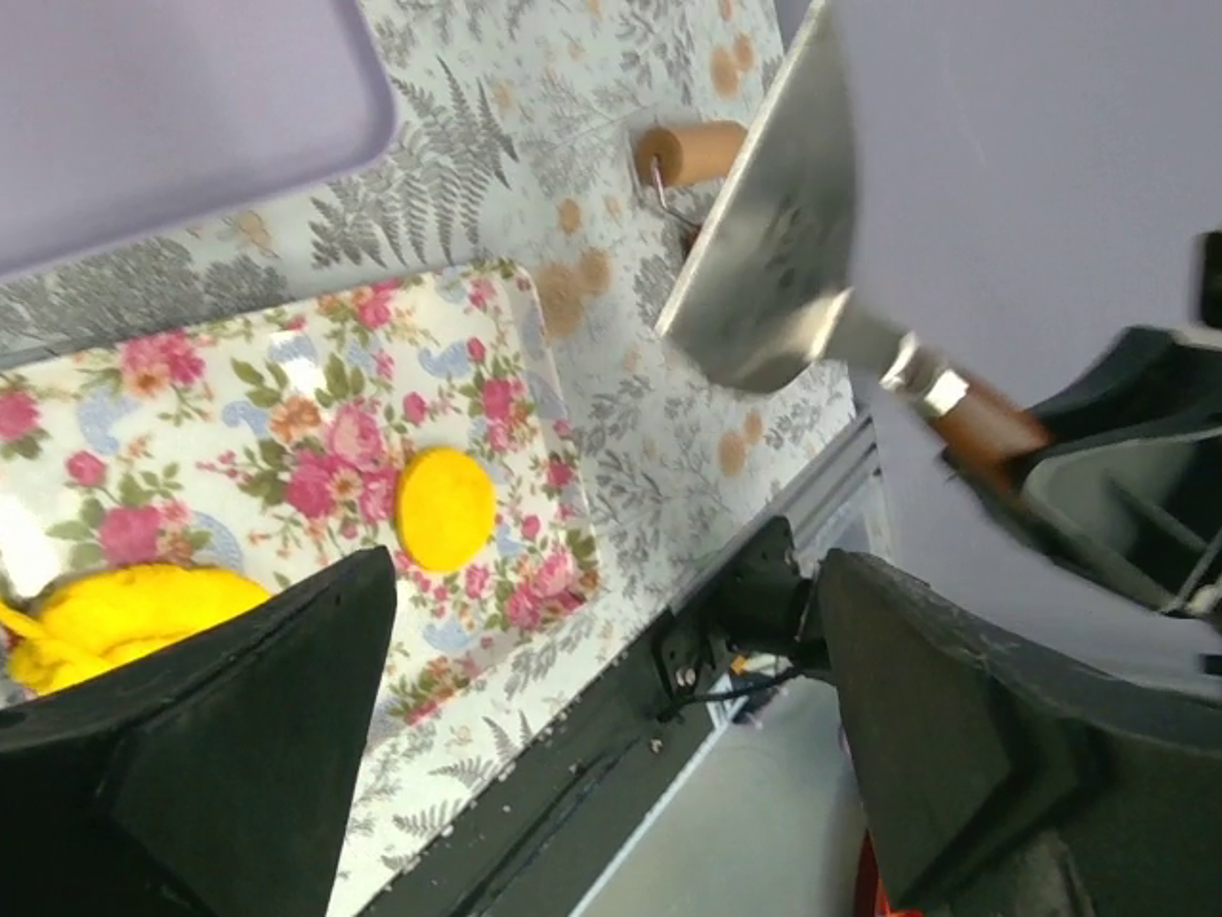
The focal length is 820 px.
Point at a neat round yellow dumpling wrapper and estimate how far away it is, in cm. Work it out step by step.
Position in the image: (447, 488)
Opposite edges: (438, 572), (452, 449)
Apparent size = sqrt((452 - 438)^2 + (572 - 449)^2) = 124 px
Real size: about 6.5 cm
Distance from the camera = focal length * real size / apparent size = 820 * 6.5 / 124 = 43.0 cm
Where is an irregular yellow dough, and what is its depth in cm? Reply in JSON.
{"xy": [121, 612], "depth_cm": 31.0}
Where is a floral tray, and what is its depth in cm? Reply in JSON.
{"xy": [205, 444], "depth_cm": 34.6}
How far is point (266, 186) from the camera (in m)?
0.367
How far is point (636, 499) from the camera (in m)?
0.574
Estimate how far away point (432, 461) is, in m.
0.427
